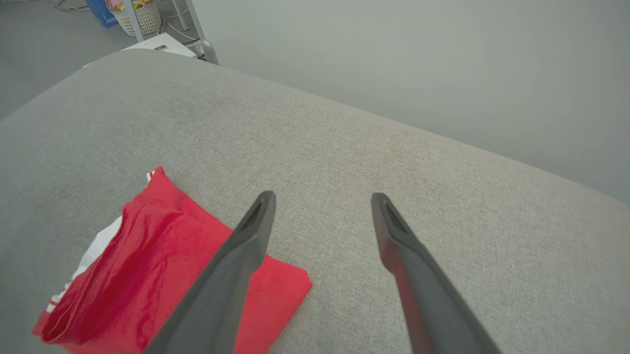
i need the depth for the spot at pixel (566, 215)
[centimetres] The spot at pixel (566, 215) sits about 30.0cm away.
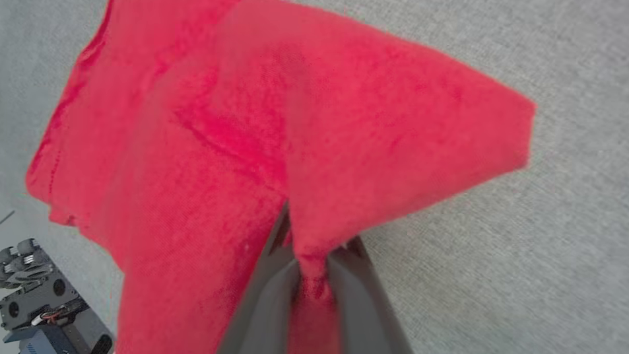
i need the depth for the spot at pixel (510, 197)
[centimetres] The spot at pixel (510, 197) sits about 14.6cm away.
